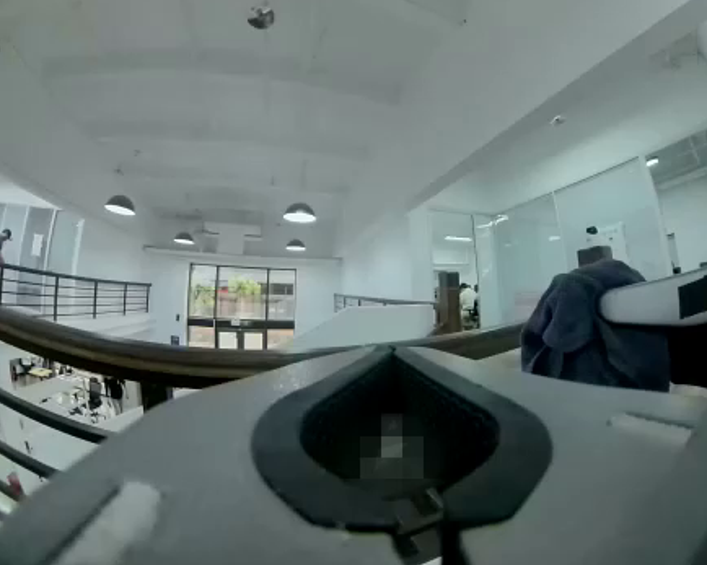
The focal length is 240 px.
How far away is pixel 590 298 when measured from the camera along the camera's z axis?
0.131 m

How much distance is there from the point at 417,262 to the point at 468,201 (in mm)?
1447

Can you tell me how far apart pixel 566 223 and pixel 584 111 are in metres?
1.509

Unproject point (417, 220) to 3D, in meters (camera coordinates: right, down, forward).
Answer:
(0.884, -0.843, 3.262)

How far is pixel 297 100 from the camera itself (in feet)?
9.065

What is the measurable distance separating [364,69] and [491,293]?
12.125ft

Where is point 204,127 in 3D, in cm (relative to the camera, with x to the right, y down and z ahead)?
(-244.2, -229.2, 318.2)

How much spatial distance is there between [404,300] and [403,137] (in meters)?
2.181

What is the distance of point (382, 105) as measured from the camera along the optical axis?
278.0 cm

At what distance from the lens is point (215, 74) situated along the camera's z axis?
223.1cm

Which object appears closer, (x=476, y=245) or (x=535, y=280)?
(x=535, y=280)

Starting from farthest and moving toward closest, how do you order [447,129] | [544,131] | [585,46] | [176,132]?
[176,132]
[544,131]
[447,129]
[585,46]

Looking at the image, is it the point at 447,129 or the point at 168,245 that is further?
the point at 168,245

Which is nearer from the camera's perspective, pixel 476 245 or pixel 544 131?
pixel 544 131

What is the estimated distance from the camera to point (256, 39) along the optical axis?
1829 millimetres

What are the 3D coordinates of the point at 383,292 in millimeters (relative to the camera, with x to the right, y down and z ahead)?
(502, 172, 4194)

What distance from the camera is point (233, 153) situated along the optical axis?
3.872 meters

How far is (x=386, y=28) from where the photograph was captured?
168.2 cm

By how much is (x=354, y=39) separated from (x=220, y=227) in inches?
201.35

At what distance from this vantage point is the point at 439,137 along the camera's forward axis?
1.947 metres

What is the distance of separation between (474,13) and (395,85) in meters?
1.435

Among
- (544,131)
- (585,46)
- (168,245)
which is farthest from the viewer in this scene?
(168,245)

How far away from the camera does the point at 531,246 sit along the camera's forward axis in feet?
9.811
